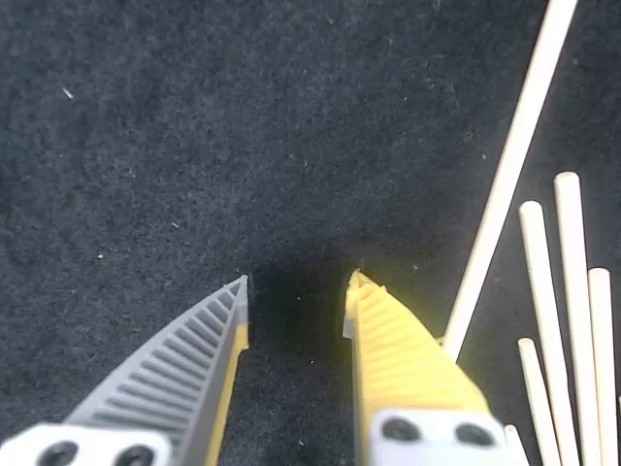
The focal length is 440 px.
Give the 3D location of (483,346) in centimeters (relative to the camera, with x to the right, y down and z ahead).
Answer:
(5.8, 3.7, 14.0)

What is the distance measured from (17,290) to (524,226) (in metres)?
0.148

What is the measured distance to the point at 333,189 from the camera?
123 mm

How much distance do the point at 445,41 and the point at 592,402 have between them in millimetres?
126

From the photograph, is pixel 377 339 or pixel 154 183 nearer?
pixel 377 339

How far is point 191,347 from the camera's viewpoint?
0.098 metres

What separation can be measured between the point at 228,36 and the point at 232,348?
0.077 meters

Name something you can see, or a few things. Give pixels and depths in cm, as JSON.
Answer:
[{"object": "bench", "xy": [147, 116], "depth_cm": 11.5}]

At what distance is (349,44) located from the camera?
112 millimetres

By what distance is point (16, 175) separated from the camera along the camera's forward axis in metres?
0.119

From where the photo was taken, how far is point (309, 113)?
117mm

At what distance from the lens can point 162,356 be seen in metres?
0.095

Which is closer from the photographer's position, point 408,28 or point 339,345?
point 408,28

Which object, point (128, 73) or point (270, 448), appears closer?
point (128, 73)

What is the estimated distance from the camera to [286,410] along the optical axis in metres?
0.144

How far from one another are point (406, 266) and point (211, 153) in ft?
0.213

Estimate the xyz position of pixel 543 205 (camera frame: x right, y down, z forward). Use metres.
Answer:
(0.070, -0.006, 0.127)

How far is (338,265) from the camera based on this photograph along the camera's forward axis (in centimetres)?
13.0
